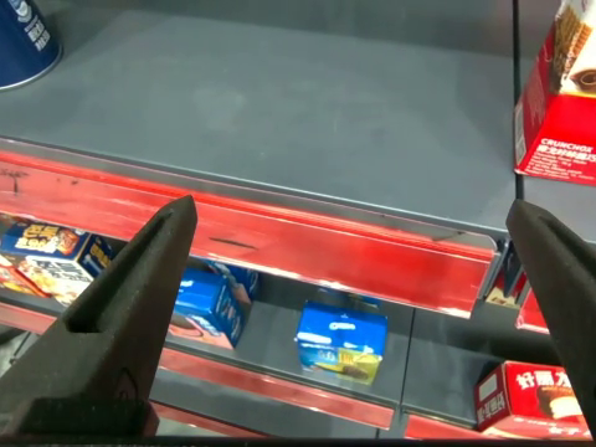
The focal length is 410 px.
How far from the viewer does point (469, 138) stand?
217mm

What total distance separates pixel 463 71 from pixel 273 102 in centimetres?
12.0

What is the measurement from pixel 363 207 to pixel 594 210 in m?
0.111

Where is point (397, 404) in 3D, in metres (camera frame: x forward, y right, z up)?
(0.535, 0.134, -0.242)

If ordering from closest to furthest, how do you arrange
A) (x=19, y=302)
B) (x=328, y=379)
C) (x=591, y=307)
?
(x=591, y=307) → (x=328, y=379) → (x=19, y=302)

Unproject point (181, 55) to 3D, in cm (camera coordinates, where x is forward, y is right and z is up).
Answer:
(27.4, -7.7, 11.2)

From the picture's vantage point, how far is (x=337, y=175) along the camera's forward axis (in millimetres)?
211

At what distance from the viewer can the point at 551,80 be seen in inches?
6.64

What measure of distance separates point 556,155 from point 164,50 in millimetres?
247

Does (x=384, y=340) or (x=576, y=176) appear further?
(x=384, y=340)

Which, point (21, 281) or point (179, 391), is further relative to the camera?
point (179, 391)

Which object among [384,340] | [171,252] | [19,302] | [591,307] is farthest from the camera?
[19,302]

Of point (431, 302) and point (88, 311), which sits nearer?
point (88, 311)

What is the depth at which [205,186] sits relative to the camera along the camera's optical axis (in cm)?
21.6

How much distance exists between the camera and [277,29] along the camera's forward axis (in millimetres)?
283

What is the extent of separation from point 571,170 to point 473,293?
7.6 cm

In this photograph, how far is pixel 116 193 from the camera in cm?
22.7

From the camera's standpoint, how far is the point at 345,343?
0.449 metres

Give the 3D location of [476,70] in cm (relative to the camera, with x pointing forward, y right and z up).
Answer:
(24.6, 11.1, 9.6)

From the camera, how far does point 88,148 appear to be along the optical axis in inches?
9.21

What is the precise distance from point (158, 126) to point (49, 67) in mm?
100

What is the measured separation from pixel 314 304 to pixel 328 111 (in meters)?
0.289

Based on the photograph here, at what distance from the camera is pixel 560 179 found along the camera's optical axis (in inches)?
7.63
